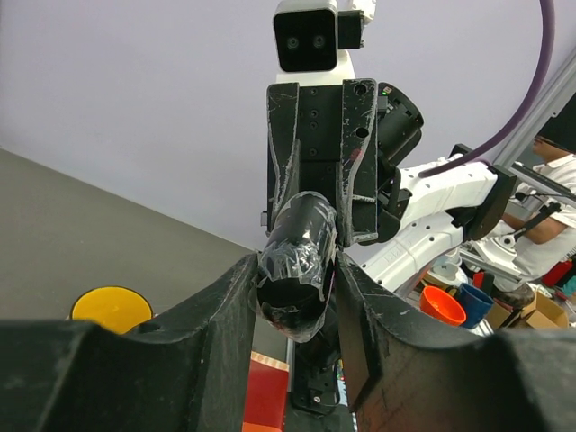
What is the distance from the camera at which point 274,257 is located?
0.398 feet

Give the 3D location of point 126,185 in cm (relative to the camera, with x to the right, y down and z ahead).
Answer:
(-37.5, -6.9, 79.0)

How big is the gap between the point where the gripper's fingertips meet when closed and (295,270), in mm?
31

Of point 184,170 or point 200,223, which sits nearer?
point 184,170

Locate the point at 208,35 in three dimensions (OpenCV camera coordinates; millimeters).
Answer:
(-157, -337, 650)

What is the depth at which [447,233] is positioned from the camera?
508 millimetres

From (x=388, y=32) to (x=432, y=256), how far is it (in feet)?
1.365

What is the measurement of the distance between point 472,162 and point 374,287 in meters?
0.447

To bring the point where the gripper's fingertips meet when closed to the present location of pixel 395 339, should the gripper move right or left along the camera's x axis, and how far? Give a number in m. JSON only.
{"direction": "right", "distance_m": 0.018}

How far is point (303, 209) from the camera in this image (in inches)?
5.66

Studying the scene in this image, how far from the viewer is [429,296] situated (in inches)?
30.04

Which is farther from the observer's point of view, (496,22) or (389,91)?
(496,22)

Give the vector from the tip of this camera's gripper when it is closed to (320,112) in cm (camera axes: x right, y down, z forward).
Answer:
(1.8, -8.9, 8.5)

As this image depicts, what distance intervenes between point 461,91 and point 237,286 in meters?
0.727

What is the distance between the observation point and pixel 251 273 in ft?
0.406

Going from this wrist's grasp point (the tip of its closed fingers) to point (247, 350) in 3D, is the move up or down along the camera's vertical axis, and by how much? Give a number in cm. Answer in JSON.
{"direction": "down", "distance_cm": 2.6}

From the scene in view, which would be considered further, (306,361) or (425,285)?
(425,285)

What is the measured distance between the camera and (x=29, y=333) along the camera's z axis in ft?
0.112

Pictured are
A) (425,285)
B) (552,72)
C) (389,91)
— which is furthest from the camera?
(425,285)

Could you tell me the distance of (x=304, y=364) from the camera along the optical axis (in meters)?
0.563

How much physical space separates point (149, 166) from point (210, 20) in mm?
324

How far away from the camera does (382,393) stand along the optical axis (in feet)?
0.214

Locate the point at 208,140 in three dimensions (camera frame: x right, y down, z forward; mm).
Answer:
(-177, -159, 738)

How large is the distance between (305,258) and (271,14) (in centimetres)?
63.6

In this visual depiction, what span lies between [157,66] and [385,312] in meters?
0.729

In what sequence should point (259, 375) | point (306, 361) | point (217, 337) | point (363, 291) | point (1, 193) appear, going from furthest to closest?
1. point (1, 193)
2. point (306, 361)
3. point (259, 375)
4. point (363, 291)
5. point (217, 337)

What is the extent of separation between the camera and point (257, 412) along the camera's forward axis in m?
0.470
